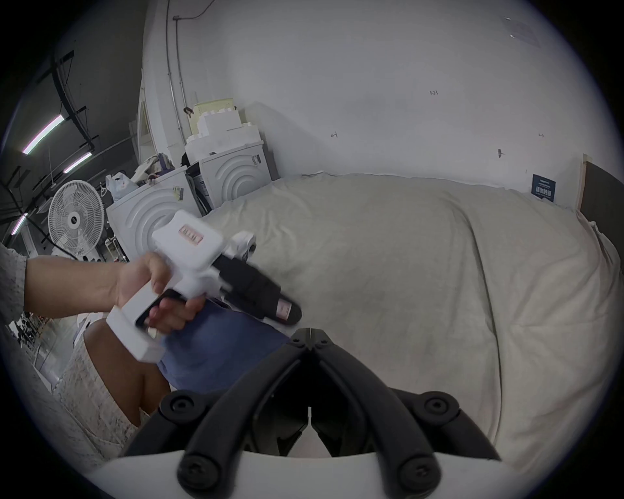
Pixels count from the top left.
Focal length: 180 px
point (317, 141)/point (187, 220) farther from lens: point (317, 141)
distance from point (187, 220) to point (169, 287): 8.7 centimeters
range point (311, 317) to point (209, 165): 118.9 centimeters
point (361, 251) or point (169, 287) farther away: point (361, 251)
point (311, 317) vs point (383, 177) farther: point (383, 177)
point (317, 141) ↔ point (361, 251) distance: 106.9 centimeters
